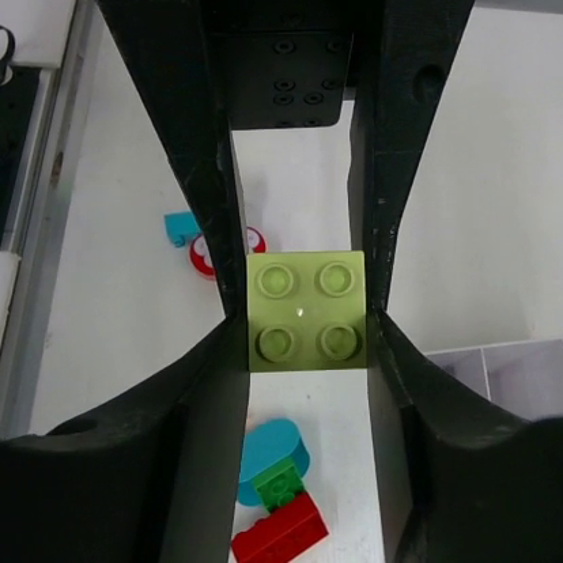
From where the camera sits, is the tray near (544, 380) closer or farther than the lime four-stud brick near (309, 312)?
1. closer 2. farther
2. farther
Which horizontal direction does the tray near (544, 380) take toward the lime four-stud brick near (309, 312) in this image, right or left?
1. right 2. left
2. left
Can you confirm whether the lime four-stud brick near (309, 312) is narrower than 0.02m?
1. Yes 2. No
2. No
